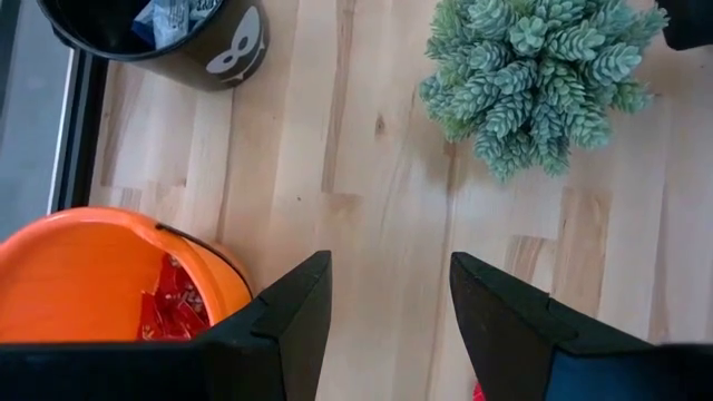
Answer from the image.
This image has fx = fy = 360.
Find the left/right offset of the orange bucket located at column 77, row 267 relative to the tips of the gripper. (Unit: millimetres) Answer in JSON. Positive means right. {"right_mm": -214}
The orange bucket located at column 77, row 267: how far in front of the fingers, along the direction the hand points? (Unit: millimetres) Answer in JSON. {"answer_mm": 128}
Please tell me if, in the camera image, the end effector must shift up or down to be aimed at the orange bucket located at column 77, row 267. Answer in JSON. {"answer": "down"}
